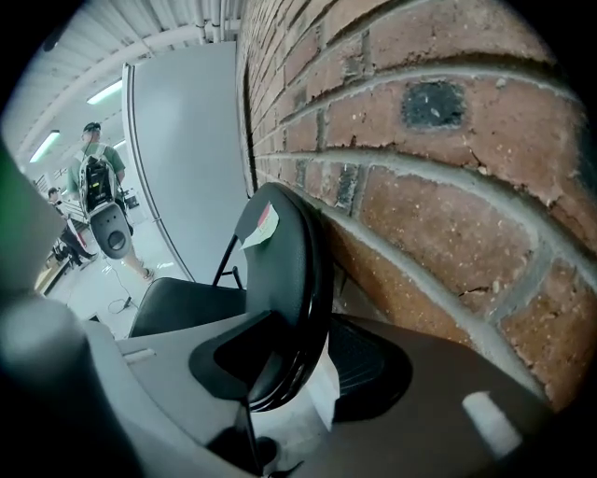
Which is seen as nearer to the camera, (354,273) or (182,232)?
(354,273)

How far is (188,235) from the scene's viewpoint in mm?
669

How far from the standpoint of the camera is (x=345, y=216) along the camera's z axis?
0.424 feet

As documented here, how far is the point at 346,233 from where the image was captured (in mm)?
134

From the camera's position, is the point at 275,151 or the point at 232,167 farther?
the point at 232,167

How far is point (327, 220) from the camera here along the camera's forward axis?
0.531 feet

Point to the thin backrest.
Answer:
(289, 279)

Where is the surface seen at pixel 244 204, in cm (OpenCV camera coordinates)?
(-29.2, -20.9, 72.5)

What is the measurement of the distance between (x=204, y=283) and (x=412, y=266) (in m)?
1.107

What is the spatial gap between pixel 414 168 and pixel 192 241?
0.920 metres

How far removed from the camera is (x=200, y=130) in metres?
0.447

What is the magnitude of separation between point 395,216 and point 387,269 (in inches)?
1.59

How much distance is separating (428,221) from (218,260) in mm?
966

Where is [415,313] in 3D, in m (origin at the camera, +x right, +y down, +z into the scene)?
(0.080, 0.048, 0.074)

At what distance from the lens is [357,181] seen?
103 millimetres

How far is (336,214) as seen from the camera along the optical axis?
143mm

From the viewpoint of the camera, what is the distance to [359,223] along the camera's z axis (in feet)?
0.376

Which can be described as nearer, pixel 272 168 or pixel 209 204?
pixel 272 168
